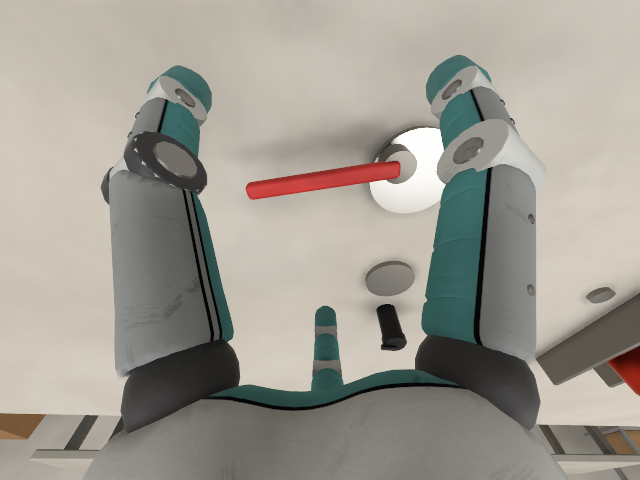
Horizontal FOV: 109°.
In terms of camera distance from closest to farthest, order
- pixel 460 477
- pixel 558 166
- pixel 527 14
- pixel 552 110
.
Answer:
pixel 460 477 → pixel 527 14 → pixel 552 110 → pixel 558 166

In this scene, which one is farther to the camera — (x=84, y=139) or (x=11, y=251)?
(x=11, y=251)

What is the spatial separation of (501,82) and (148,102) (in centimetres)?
25.2

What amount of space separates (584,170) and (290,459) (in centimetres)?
36.3

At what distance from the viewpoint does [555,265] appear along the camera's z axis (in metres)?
0.330

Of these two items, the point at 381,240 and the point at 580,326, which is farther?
the point at 580,326

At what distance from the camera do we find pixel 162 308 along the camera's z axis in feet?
0.132

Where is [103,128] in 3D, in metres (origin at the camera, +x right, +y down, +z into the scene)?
(-0.197, -0.101, 0.209)

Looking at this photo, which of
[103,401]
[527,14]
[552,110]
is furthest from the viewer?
[103,401]

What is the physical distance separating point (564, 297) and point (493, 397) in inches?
20.23

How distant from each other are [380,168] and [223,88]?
14.6 cm

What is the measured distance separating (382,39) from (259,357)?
21.83 inches

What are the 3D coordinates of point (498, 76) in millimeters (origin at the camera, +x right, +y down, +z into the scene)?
(146, -134, 188)

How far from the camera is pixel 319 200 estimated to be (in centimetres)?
25.9

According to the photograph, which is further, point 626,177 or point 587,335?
point 587,335

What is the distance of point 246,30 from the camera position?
169mm

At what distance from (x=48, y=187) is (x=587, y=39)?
0.506 metres

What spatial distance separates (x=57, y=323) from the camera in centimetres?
41.0

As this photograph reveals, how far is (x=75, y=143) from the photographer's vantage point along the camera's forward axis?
0.217 m

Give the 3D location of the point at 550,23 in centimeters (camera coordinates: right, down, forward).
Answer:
(16.8, -15.8, 16.8)

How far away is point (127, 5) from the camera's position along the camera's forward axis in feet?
0.525

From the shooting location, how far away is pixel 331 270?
0.331 meters

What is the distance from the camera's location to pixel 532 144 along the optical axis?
223 mm
